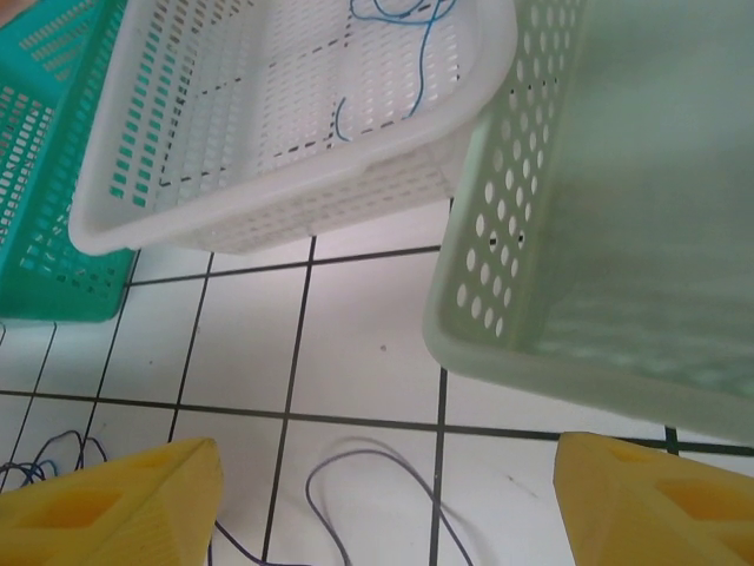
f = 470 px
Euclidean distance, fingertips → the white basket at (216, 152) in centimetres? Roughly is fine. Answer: 33 centimetres.
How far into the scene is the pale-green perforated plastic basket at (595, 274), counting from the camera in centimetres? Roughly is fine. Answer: 22 centimetres.
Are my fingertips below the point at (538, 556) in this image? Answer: No.
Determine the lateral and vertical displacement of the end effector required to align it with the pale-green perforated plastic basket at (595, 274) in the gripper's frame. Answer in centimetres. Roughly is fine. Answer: Right 10 centimetres, down 2 centimetres.
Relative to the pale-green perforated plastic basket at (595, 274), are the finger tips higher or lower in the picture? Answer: Lower.
